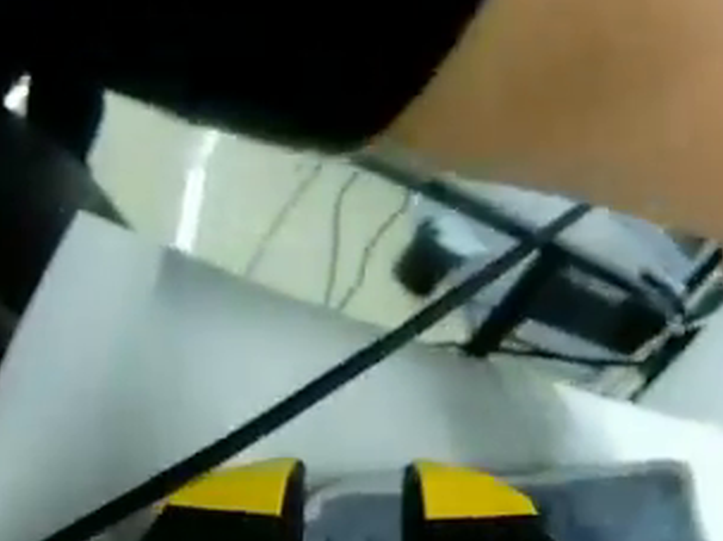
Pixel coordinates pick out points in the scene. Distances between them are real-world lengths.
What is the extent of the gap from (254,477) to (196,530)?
0.022 m

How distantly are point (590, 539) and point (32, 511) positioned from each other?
27.9 centimetres

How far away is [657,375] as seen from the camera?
2.326 m

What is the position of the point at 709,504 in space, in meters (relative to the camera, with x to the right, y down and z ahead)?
(0.351, 0.242, 0.381)

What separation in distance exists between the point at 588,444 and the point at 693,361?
7.927ft

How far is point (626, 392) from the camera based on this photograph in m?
2.358

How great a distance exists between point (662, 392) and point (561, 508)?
8.381 feet

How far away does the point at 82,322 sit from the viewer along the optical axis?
7.34 inches

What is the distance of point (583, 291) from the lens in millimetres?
2094

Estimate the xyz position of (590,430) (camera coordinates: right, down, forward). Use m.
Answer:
(0.188, 0.133, 0.372)

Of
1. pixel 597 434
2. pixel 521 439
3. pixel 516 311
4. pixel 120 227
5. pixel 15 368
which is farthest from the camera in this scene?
pixel 516 311

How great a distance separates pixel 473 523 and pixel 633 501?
283 millimetres

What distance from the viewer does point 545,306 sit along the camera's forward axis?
6.933 feet

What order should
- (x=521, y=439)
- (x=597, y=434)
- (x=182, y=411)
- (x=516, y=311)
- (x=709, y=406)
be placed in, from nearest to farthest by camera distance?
(x=182, y=411) < (x=521, y=439) < (x=597, y=434) < (x=516, y=311) < (x=709, y=406)

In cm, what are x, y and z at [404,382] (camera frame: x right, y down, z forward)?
(2.5, 6.5, 29.0)

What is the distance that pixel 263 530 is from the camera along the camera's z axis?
8.1 cm

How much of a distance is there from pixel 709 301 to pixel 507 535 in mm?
2692

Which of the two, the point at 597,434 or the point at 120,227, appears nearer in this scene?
the point at 120,227

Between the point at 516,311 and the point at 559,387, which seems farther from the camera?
the point at 516,311

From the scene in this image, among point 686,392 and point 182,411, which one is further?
point 686,392

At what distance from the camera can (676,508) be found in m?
0.289

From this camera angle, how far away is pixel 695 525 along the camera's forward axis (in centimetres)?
28.0

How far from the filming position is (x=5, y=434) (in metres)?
0.129
